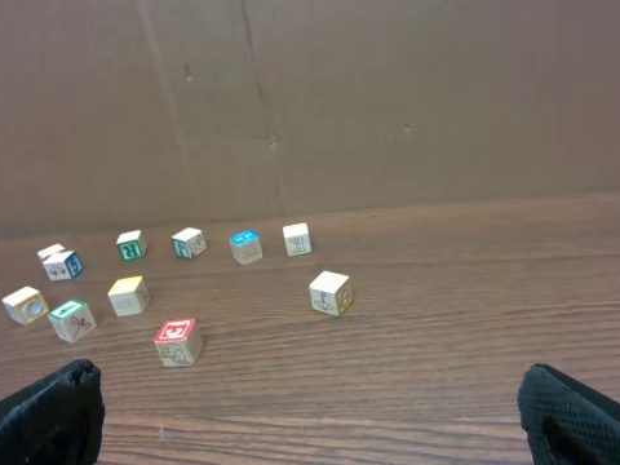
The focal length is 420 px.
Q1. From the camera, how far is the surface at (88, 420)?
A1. About 3.5 inches

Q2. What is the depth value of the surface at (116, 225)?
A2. About 28.9 inches

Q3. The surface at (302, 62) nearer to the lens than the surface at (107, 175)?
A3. Yes

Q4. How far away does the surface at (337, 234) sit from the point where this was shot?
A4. About 22.3 inches

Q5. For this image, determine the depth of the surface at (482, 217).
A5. About 21.3 inches

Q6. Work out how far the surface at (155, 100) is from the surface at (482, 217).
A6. About 19.2 inches

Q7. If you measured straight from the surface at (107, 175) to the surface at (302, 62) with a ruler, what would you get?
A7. About 14.6 inches

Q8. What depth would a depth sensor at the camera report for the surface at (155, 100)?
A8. About 24.1 inches

